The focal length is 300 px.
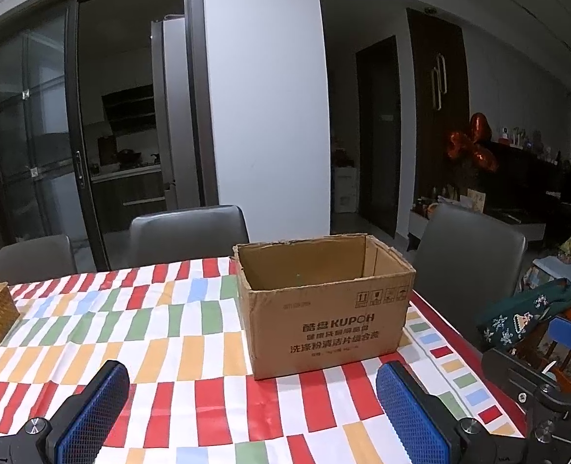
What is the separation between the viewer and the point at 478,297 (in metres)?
0.734

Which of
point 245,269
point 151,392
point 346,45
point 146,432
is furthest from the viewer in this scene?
point 346,45

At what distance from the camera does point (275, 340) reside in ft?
1.191

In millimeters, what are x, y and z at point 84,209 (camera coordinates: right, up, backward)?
(-1123, 167, -1431)

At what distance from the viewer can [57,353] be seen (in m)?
0.402

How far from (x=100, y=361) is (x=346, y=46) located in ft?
13.571

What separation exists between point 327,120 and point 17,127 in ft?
5.900

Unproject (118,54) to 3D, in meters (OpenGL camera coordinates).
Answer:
(-1.866, 2.232, -2.739)

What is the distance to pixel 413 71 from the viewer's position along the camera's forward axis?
7.305 ft

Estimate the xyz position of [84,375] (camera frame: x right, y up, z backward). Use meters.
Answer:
(-0.322, -0.222, -0.363)

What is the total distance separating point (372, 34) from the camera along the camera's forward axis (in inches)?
107.21

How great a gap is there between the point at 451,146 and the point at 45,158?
3088 mm

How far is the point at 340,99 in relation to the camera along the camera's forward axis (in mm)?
3696

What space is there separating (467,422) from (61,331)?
0.667 metres

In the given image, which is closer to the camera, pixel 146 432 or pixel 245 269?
pixel 146 432

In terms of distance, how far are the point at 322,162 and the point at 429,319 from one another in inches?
46.35

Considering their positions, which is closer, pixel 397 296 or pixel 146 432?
pixel 146 432

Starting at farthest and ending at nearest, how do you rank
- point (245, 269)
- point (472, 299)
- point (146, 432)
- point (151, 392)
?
point (472, 299)
point (245, 269)
point (151, 392)
point (146, 432)

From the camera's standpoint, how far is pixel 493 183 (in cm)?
244.1

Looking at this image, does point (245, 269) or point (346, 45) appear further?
point (346, 45)

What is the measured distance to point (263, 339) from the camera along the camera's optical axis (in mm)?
357

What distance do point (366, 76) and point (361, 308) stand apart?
142.36 inches

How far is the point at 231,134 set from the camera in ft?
4.649
